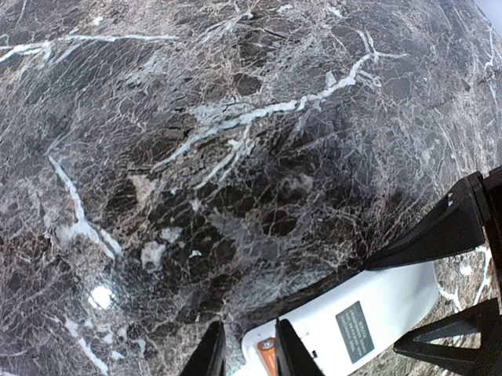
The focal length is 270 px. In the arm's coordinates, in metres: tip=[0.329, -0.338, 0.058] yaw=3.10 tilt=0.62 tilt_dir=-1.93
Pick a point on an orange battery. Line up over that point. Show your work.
Orange battery: at (265, 346)
Going straight down, the gripper lands at: (232, 303)
Offset right in the picture ≈ 0.013 m
Offset up in the picture ≈ -0.018 m
Picture right, in the arm's axes = (cos(yaw), sin(yaw)) = (cos(3.10), sin(3.10)) = (-0.999, 0.042)
Picture up, in the arm's axes = (-sin(yaw), cos(yaw)) = (-0.042, -0.999)
Move = offset right · picture right + offset up · picture up = 0.013 · (-0.999, 0.042) + (-0.018) · (-0.042, -0.999) = (-0.012, 0.019) m
Goal = tip + move = (0.329, -0.338) + (-0.012, 0.019) = (0.317, -0.319) m
Length of the move = √((-0.012)² + 0.019²) = 0.022 m
Lined up to begin with (within 0.02 m)? 0.022 ≥ 0.02, so no
